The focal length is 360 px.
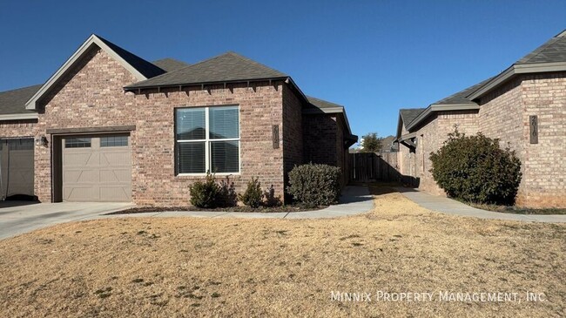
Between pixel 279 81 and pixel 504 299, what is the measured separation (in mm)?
8415

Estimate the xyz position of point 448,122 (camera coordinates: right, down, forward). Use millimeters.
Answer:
(6404, -1412, 13852)

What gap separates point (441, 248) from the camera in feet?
18.2

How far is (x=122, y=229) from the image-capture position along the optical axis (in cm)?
761

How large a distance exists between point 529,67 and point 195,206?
10.1 meters

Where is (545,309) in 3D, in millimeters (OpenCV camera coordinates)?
(2470, 1417, 3375)

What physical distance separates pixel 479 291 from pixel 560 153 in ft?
26.4

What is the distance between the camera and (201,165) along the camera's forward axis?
1123 cm

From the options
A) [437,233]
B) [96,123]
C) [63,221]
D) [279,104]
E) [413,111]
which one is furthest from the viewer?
[413,111]

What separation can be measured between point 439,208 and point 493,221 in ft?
7.51

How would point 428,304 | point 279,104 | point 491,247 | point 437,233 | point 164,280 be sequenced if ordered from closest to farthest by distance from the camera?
point 428,304 → point 164,280 → point 491,247 → point 437,233 → point 279,104

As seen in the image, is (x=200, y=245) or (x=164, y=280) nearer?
(x=164, y=280)

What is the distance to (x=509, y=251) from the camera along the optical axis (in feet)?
17.5

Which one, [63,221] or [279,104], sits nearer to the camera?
[63,221]

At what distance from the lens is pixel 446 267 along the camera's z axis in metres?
4.67

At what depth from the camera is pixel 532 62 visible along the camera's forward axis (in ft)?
31.5

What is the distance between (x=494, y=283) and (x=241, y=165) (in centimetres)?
786

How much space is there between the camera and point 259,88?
10883mm

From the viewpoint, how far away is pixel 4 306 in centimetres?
371

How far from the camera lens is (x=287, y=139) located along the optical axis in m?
11.5

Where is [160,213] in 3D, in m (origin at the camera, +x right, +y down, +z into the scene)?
(-3.36, 1.51, 9.84)

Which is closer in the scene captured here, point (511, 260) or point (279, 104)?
point (511, 260)

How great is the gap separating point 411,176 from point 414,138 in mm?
2397
